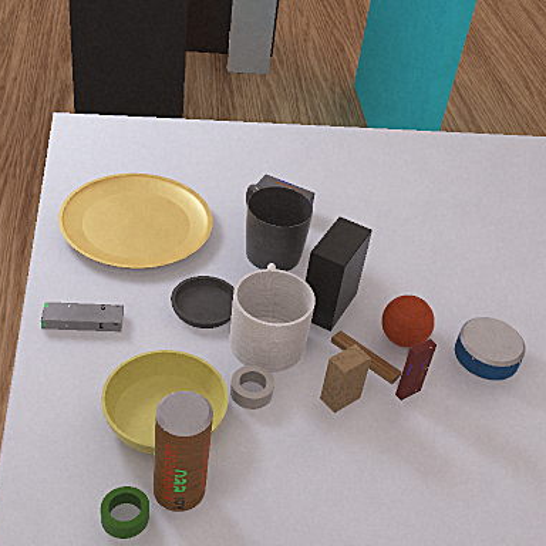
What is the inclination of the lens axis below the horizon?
42°

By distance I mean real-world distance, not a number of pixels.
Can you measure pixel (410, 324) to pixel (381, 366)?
0.06 m

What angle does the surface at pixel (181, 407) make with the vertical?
90°

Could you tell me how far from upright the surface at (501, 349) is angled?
90°

